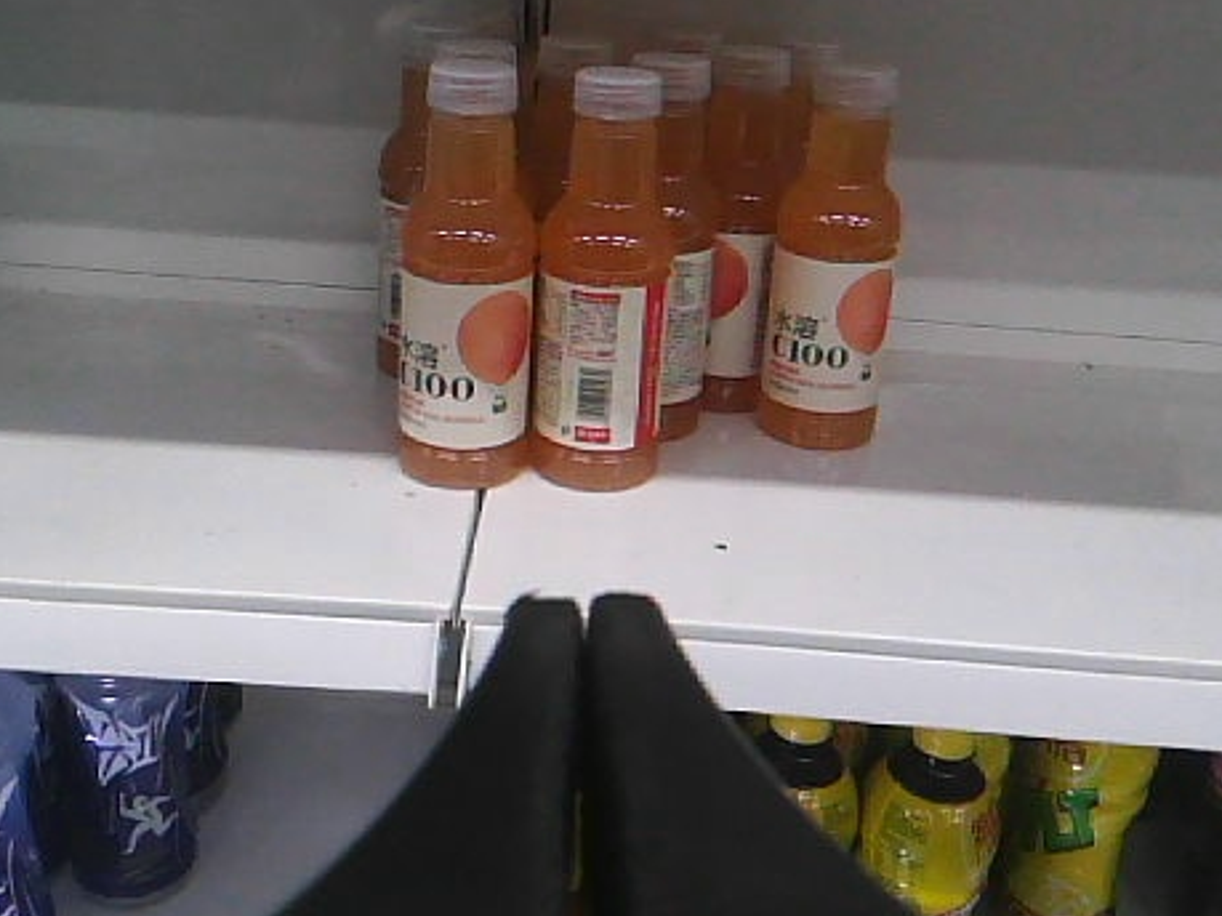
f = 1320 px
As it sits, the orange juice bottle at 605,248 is 18.9 centimetres tall.
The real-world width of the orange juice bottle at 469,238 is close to 5.8 centimetres.
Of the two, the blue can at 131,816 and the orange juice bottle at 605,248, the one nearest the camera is the orange juice bottle.
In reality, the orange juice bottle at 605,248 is 5.7 centimetres wide.
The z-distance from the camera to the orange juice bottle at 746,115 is 68.3 centimetres.
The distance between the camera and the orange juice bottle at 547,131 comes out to 61.6 centimetres.
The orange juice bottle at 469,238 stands 19.1 centimetres high.
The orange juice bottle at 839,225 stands 18.7 centimetres high.
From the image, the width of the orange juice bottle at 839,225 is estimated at 5.5 centimetres.
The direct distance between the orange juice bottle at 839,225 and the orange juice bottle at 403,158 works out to 23.2 centimetres.
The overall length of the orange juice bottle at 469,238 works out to 19.8 centimetres.
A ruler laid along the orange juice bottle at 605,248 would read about 19.7 centimetres.
